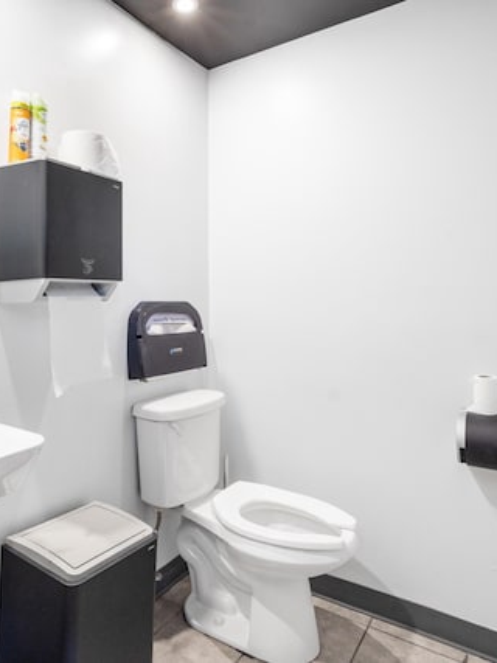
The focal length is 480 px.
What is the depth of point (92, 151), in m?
1.47
